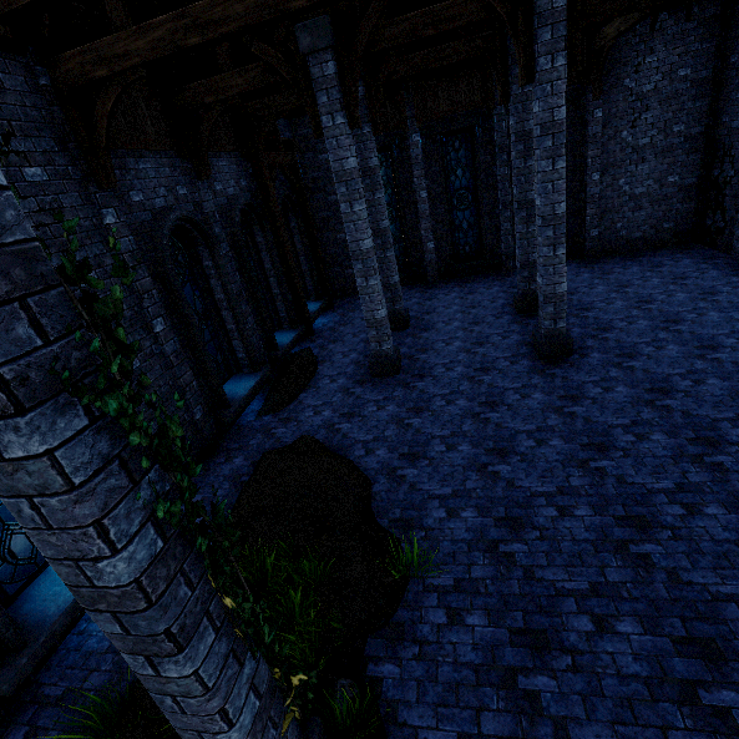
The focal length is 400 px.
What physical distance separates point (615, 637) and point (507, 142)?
14.8 meters

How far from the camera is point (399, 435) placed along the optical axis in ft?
25.6

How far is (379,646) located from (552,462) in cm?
371

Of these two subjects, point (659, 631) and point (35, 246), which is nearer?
point (35, 246)

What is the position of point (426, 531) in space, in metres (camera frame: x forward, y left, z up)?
(5.67, -0.80, -2.27)

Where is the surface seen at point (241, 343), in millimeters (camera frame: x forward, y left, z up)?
(10008, 3238, 673)

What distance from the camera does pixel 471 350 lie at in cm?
1041

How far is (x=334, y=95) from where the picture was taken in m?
7.50

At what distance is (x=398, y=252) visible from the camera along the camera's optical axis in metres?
16.9

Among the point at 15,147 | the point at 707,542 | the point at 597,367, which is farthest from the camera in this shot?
the point at 597,367

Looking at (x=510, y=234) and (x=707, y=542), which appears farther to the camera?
(x=510, y=234)

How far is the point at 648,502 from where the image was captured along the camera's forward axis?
5.36 meters

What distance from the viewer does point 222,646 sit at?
2527 mm

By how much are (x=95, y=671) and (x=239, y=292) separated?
7.74 metres

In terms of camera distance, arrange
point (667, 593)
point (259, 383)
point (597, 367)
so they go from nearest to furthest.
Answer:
1. point (667, 593)
2. point (597, 367)
3. point (259, 383)

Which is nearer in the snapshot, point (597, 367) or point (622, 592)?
point (622, 592)

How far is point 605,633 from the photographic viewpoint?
413 cm

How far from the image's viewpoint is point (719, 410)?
6.63 meters

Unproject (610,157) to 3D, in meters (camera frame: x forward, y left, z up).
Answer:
(13.74, -8.33, 7.37)

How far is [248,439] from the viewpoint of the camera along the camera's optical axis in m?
8.77

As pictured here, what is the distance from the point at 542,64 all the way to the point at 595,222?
9495 mm

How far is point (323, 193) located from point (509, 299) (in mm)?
8435

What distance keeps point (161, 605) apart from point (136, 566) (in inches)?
11.7
